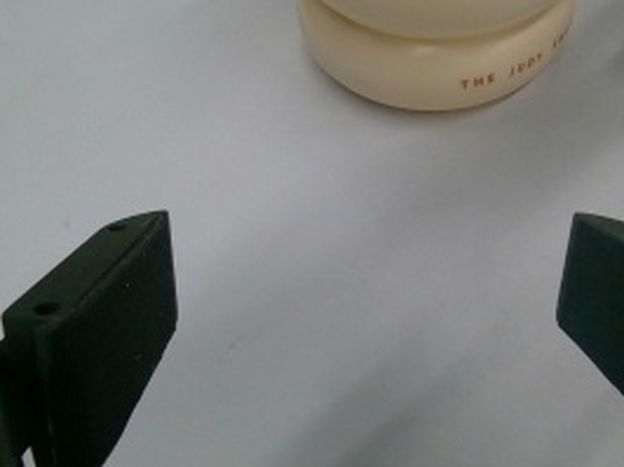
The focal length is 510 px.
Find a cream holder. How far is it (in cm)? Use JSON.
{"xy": [432, 31], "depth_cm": 15.3}
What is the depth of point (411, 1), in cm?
14.5
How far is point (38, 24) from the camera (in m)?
0.238
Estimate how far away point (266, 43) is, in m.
0.218
